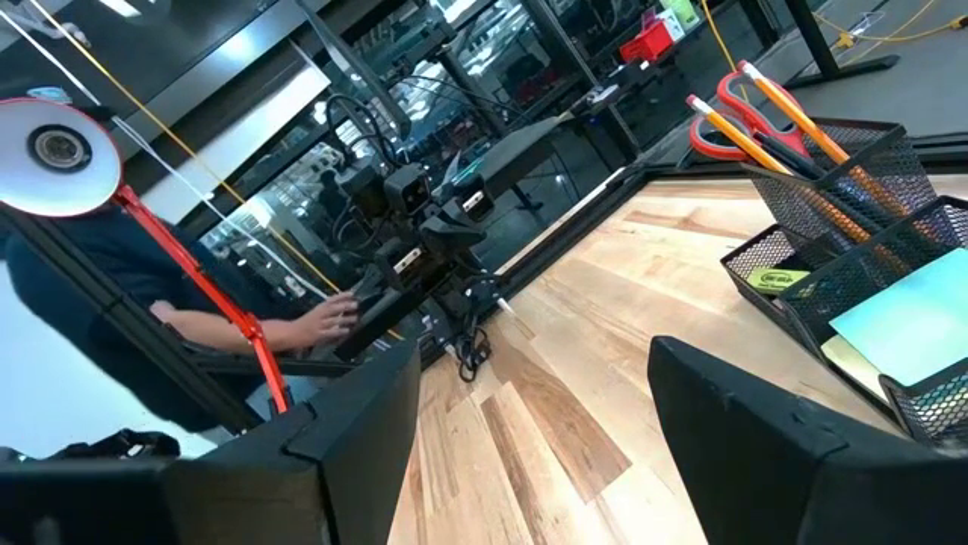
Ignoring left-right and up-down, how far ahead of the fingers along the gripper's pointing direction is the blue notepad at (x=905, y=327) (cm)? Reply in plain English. Counting only the direction the gripper points, the blue notepad at (x=905, y=327) is ahead of the jaw tips by 13 centimetres.
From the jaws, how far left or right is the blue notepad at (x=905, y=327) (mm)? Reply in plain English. The lateral move that lines the hand up with the blue notepad at (x=905, y=327) is 205 millimetres right.
